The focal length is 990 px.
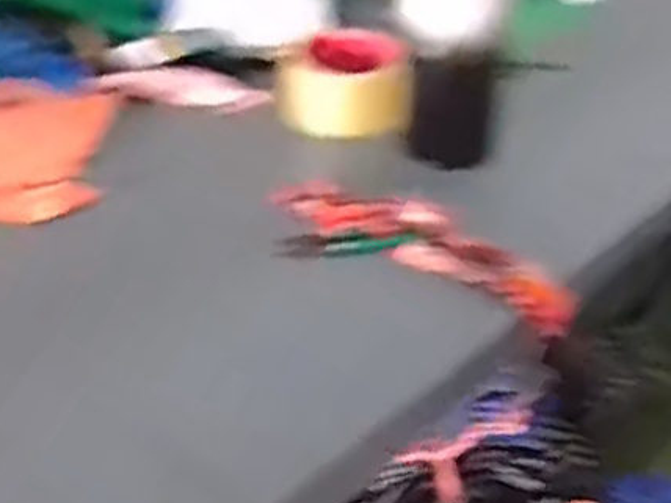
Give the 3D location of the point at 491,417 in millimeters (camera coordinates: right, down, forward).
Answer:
(199, 211, 1230)

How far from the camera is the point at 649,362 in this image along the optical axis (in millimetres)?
1475

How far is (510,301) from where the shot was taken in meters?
0.623

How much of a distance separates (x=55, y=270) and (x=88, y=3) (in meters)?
0.314

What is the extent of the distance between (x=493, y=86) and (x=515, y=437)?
2.003ft

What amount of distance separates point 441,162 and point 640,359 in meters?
0.843

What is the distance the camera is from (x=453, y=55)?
2.342 ft

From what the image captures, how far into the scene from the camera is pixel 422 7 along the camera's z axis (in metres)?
0.697

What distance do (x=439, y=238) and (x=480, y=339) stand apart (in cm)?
10.0

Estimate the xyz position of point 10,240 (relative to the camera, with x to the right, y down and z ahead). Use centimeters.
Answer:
(-21.2, -0.6, 68.1)

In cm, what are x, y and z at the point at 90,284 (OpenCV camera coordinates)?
(-15.9, 2.3, 67.0)

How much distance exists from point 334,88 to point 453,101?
113mm

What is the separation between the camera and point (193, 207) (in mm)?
708

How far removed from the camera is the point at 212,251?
68.5cm

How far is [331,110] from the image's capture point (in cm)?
80.2

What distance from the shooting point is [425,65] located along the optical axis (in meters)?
0.727

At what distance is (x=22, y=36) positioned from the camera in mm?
882

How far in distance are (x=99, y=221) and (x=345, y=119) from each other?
216 millimetres
